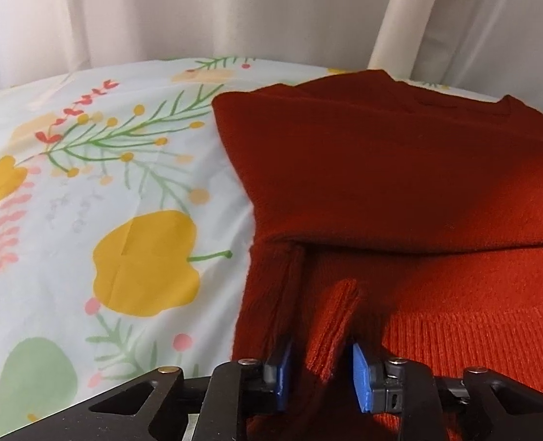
the spot at column 128, row 174 depth value: 24.8 centimeters
camera-to-spot at column 138, row 101 distance: 31.0 centimeters
closer: the spot at column 303, row 248 or the spot at column 129, row 143: the spot at column 303, row 248
farthest of the spot at column 268, row 305 and the spot at column 310, row 8: the spot at column 310, row 8
lens-to-spot at column 524, row 42 distance: 35.2 centimeters
